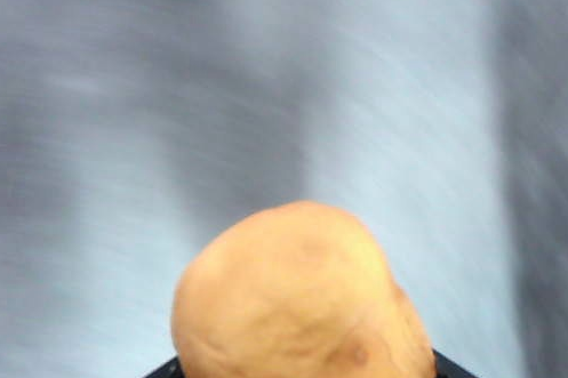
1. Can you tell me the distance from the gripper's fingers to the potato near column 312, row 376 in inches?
1.5in
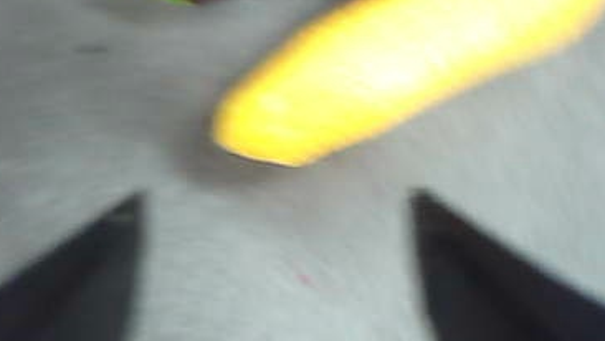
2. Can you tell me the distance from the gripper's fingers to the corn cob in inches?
4.7in
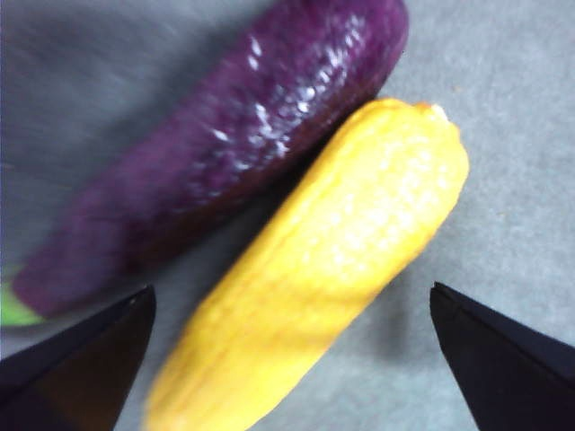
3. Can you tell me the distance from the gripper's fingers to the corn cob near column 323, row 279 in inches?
1.0in
